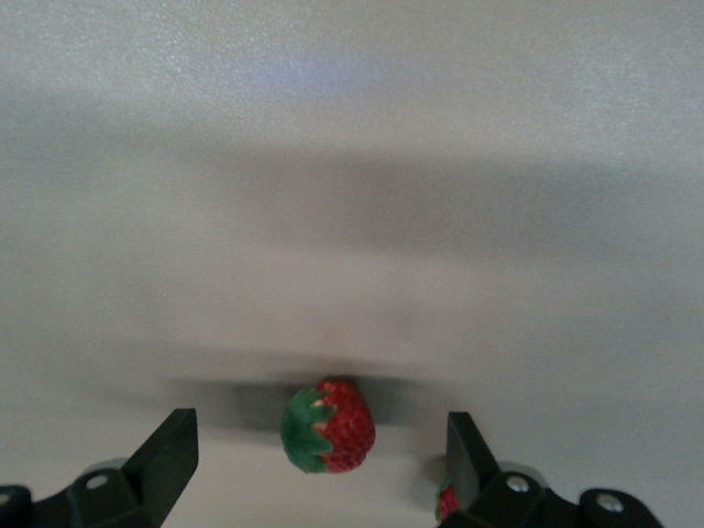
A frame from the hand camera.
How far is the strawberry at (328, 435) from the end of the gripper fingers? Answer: 1.1 inches
